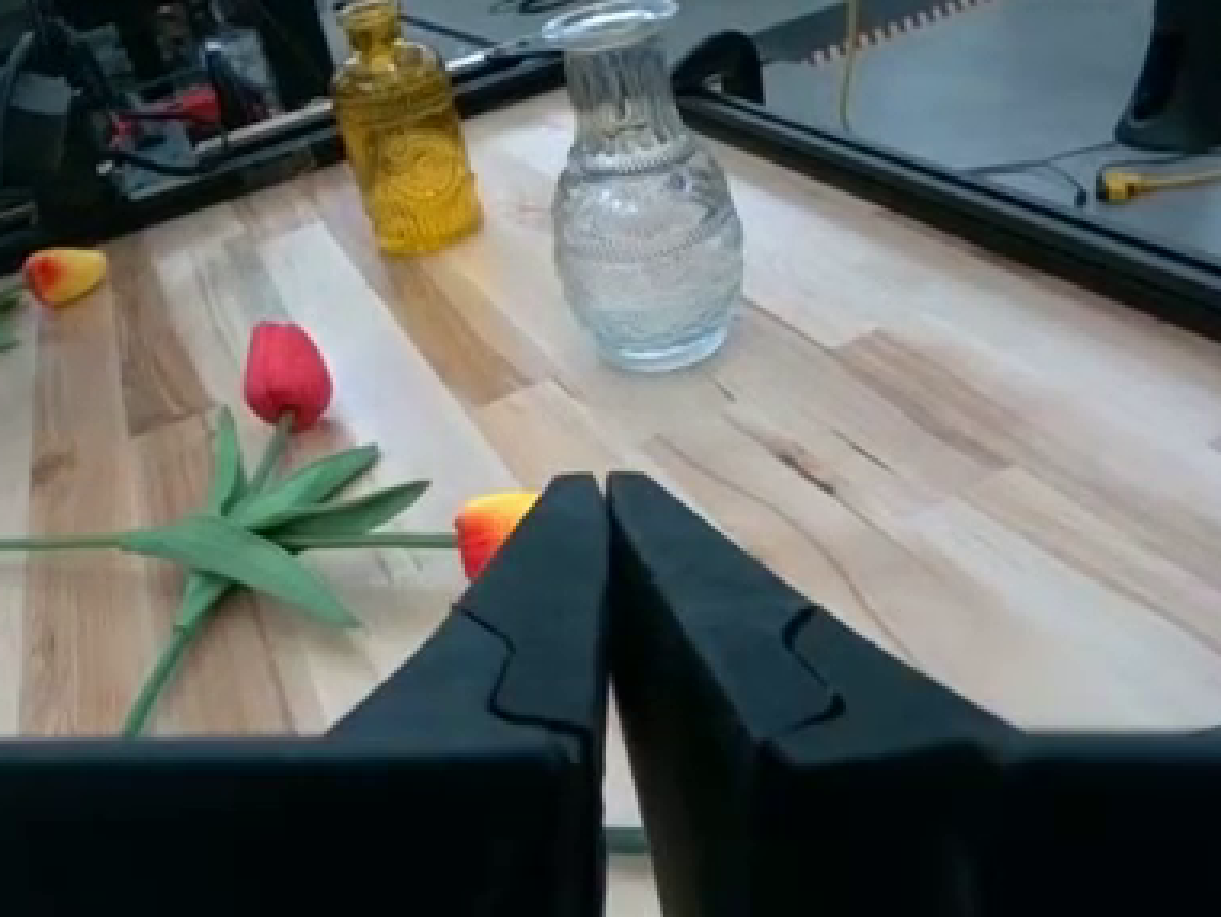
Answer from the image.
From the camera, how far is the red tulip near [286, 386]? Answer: 40.7 centimetres
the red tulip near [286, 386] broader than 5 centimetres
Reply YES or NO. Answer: NO
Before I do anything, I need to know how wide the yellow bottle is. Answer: 6.1 centimetres
